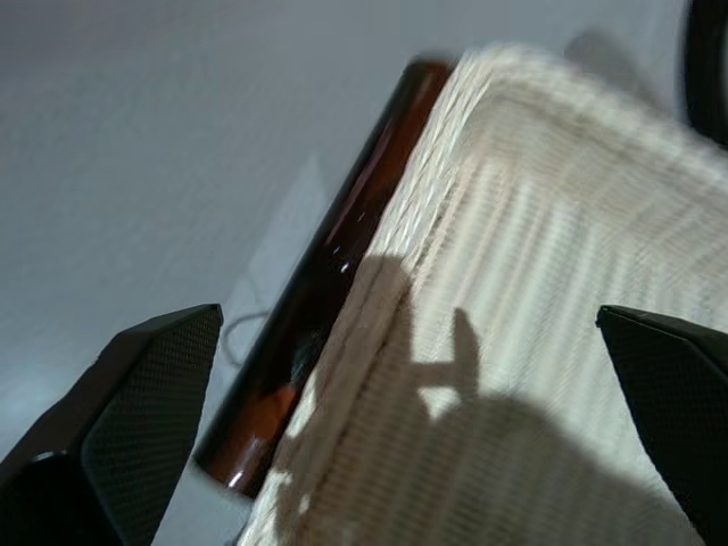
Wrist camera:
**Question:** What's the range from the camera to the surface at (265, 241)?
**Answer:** approx. 56.8 cm

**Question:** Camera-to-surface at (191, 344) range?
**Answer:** approx. 9.3 cm

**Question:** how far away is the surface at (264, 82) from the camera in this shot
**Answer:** approx. 59.6 cm

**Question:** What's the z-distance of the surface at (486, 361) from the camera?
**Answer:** approx. 24.1 cm

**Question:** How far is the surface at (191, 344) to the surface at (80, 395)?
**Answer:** approx. 2.6 cm

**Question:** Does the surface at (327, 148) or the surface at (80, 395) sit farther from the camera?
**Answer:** the surface at (327, 148)

